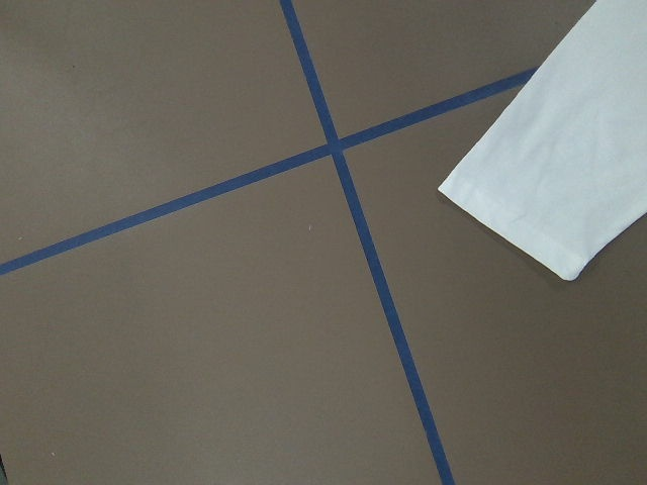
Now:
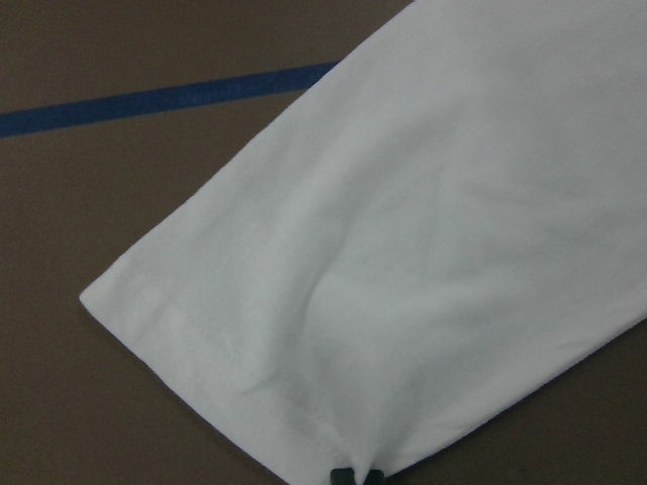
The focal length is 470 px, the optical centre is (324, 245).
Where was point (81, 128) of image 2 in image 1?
[424, 115]
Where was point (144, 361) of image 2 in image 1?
[468, 212]
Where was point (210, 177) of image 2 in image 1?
[486, 130]
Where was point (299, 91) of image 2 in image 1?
[523, 82]
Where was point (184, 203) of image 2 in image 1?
[476, 144]
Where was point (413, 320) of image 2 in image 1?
[586, 186]
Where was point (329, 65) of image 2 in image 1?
[537, 66]
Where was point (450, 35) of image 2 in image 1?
[600, 41]
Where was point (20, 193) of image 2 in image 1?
[404, 147]
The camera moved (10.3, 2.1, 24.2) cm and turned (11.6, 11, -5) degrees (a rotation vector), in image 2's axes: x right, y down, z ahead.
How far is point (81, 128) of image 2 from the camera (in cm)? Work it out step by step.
Match in image 1: (424, 115)
Lens distortion: small
Corrected for the turn = (424, 115) rotated by (-11.6, -11, 5) degrees = (337, 220)
Parallax in x = 337 - 81 = 256 px
Pixels from centre = 337 - 324 = 13 px
Depth = (focal length * move right - pixels from centre * move ahead) / parallax = (470 * 10.3 - 13 * 24.2) / 256 = (4841 - 314.6) / 256 = 4526.4 / 256 = 17.7 cm
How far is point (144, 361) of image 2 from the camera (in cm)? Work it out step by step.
Match in image 1: (468, 212)
Lens distortion: small
Corrected for the turn = (468, 212) rotated by (-11.6, -11, 5) degrees = (372, 316)
Parallax in x = 372 - 144 = 228 px
Pixels from centre = 372 - 324 = 48 px
Depth = (focal length * move right - pixels from centre * move ahead) / parallax = (470 * 10.3 - 48 * 24.2) / 228 = (4841 - 1161.6) / 228 = 3679.4 / 228 = 16.1 cm
